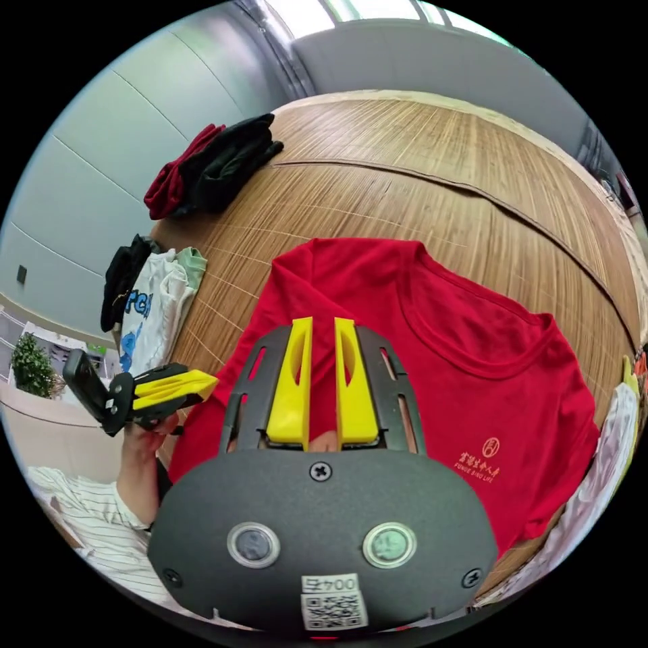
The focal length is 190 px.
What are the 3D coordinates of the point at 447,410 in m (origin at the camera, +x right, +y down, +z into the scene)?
(0.128, 0.086, 0.165)

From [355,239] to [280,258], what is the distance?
0.346ft

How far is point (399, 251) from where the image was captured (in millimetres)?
204

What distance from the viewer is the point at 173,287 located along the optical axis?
283 millimetres

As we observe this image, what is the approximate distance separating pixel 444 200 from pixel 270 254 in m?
0.296

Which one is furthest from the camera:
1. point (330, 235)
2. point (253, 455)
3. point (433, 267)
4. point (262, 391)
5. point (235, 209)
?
point (235, 209)

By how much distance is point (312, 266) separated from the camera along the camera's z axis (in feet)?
0.807

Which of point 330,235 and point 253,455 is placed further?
point 330,235

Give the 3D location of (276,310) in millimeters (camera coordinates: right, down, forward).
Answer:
(-65, -23, 241)

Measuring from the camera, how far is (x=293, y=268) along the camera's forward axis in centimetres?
24.5

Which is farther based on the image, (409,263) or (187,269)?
(187,269)

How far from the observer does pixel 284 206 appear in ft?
1.016

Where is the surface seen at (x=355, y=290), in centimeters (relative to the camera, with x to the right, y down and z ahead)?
(3.5, -4.7, 22.5)

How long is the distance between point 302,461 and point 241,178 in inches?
21.26

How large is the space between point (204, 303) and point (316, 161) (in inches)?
15.23

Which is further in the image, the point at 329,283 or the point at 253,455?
the point at 329,283

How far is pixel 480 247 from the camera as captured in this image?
0.627ft

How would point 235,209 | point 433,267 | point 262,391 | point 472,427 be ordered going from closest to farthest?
1. point 262,391
2. point 472,427
3. point 433,267
4. point 235,209

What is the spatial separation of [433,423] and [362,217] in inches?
11.36

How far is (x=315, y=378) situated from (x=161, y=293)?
1.074 ft

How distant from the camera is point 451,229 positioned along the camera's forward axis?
20.9 cm

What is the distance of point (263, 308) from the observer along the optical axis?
245mm

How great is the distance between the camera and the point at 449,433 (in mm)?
158
